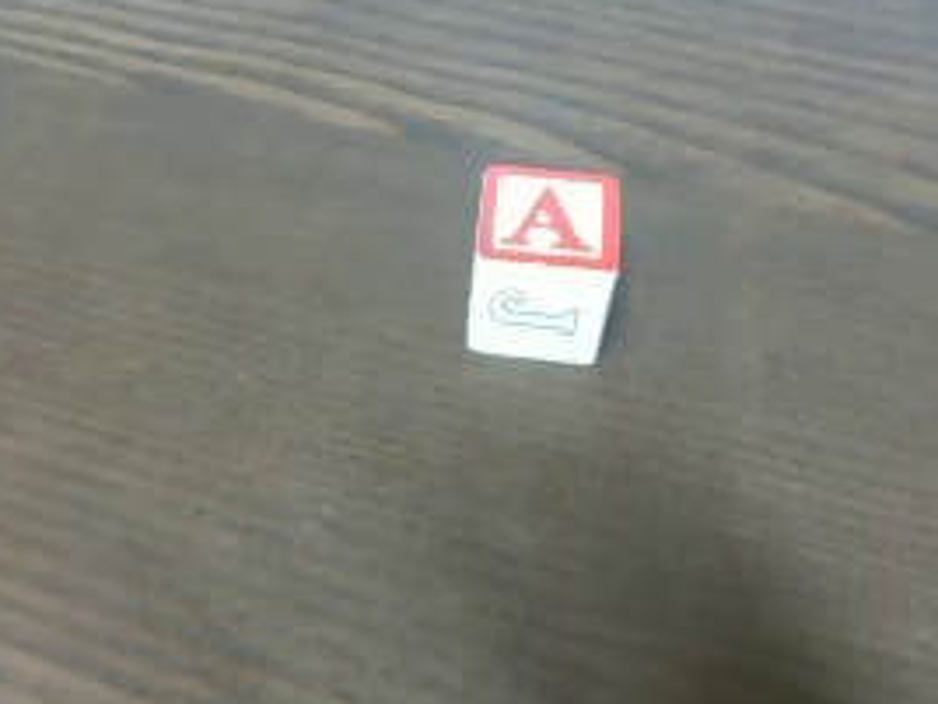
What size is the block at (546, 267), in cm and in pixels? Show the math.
True size ≈ 4.2 cm
Edge pixels: (537, 360), (557, 168)
Size in the image = √((557 − 537)² + (360 − 168)²) = 193 px
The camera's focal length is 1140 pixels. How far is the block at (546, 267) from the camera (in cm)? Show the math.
Depth = focal length × true size ÷ size in the image = 1140 × 4.2 ÷ 193 = 24.8 cm
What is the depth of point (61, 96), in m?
0.318
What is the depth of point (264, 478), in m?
0.243
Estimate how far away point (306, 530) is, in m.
0.235
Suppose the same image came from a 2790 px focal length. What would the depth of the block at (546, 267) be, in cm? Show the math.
Depth = focal length × true size ÷ size in the image = 2790 × 4.2 ÷ 193 = 60.7 cm
